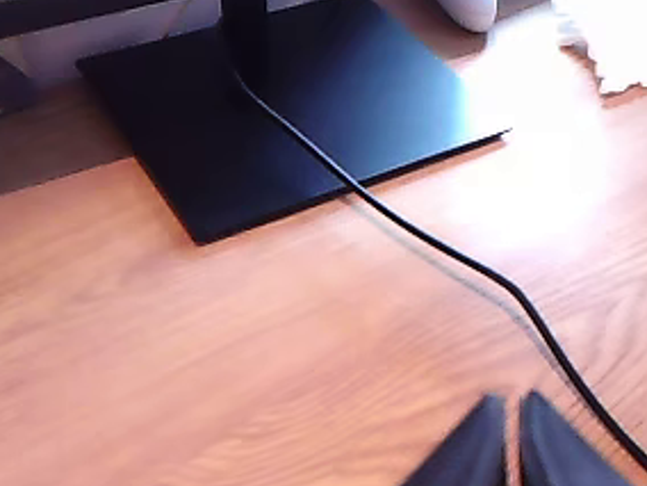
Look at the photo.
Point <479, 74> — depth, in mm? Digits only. 622
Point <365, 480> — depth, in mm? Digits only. 401
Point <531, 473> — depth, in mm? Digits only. 110
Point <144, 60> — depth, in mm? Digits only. 633
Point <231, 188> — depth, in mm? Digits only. 535
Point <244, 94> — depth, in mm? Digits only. 599
